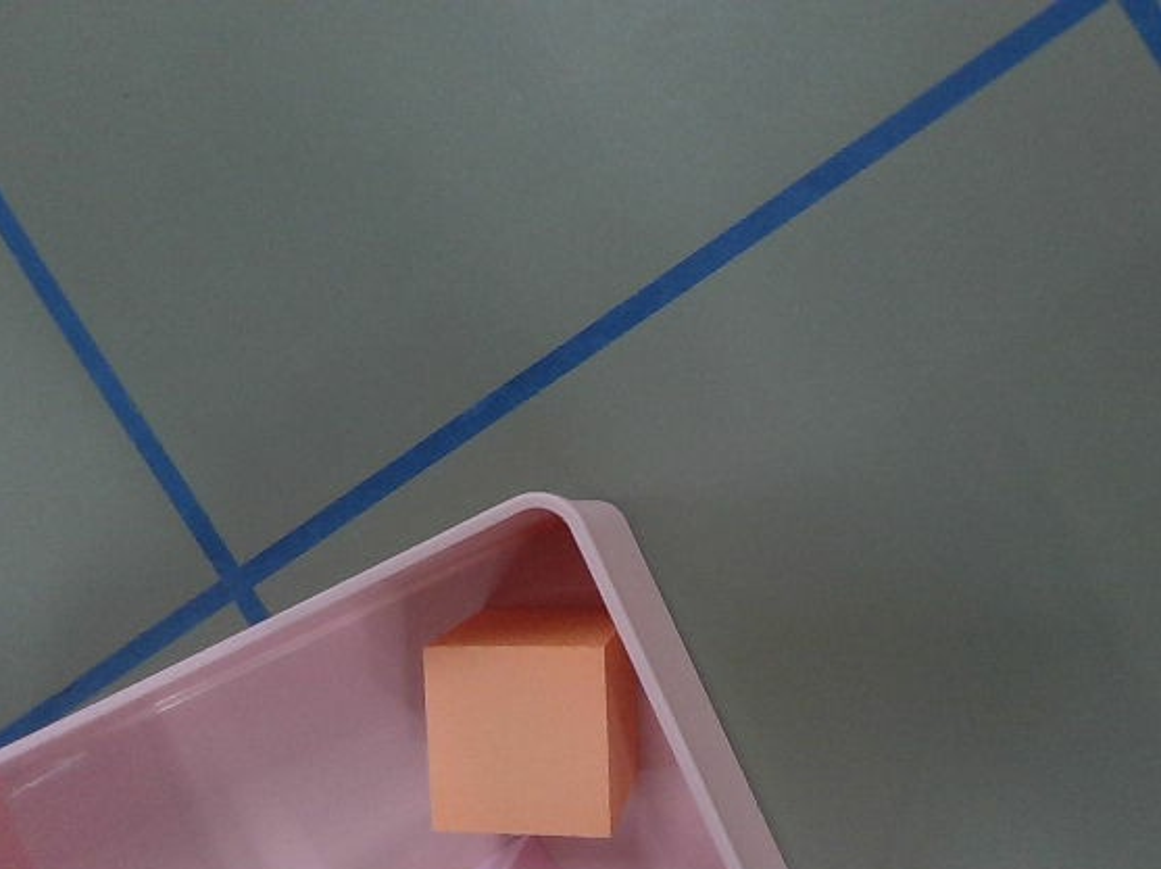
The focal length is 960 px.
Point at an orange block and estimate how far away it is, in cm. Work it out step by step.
Location: (530, 686)
Edges: (531, 609), (531, 832)
Size in pixels = 832 − 609 = 223 px
Real size ≈ 8.0 cm
Depth = focal length × real size / size in pixels = 960 × 8.0 / 223 = 34.4 cm
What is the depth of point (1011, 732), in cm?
36.2
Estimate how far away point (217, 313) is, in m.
0.40
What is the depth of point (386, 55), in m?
0.38
